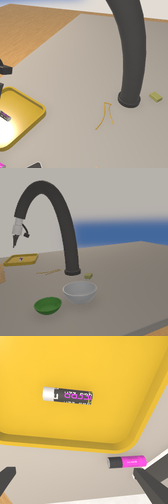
**Question:** Distance and direction, both horizontal and vertical, from the gripper's aim to the battery @ (67, 395)?
**Answer:** Left by 1.0cm, up by 5.6cm.

**Question:** How far is the battery @ (67, 395) in front of your fingers, counting only the gripper's forward direction?
**Answer:** 7.3cm.

